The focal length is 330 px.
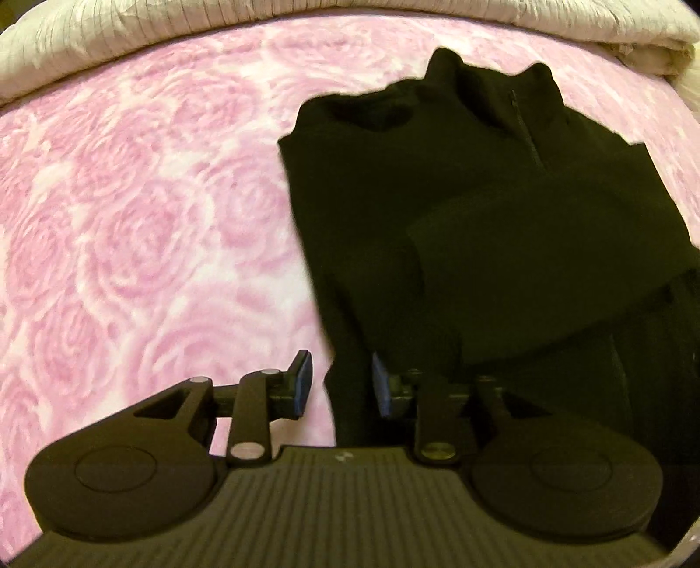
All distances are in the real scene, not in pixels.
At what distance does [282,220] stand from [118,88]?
30.8 centimetres

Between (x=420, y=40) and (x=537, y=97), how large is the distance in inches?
6.29

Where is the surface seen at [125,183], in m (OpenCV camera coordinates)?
(-0.196, -0.095, 0.233)

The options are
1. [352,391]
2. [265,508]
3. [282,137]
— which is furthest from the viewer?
[282,137]

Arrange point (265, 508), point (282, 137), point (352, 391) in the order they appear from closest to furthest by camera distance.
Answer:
point (265, 508) < point (352, 391) < point (282, 137)

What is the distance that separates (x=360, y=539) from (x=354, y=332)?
0.150 meters

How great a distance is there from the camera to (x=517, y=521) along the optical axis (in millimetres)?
40

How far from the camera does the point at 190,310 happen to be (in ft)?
0.663

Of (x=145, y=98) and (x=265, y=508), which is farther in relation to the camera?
(x=145, y=98)

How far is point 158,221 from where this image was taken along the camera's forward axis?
222 millimetres

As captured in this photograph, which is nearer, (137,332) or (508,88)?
(137,332)

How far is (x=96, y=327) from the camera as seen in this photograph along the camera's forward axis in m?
0.192

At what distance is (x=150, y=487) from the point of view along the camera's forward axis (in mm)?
46

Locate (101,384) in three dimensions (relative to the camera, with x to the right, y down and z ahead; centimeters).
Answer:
(-17.8, 6.9, 18.3)

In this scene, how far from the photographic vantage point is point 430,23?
1.087 feet

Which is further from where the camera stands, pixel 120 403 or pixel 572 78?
pixel 572 78

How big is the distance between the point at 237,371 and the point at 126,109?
31.1cm

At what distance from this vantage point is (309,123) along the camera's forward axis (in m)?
0.248

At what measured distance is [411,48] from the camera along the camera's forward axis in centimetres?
30.6

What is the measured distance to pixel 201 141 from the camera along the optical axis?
0.249 metres

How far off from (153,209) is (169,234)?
0.032 meters

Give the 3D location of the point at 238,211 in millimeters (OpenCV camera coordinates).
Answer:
(-79, -58, 227)

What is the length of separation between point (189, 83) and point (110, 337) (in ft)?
0.876
